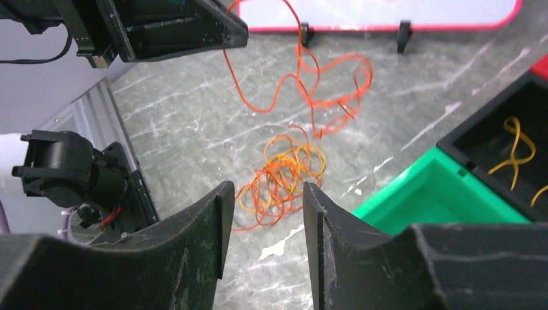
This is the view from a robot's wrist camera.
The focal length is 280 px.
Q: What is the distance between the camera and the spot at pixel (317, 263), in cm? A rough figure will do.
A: I'd say 10 cm.
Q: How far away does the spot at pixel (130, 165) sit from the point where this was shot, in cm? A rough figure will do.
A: I'd say 49 cm.
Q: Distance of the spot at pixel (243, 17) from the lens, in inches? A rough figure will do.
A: It's about 20 in away.
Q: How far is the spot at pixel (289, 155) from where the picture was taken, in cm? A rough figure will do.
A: The camera is 40 cm from the spot at pixel (289, 155).
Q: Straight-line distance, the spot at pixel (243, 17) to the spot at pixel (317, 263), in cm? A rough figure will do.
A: Straight line: 51 cm.
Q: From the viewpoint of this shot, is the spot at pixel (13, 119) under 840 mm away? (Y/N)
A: Y
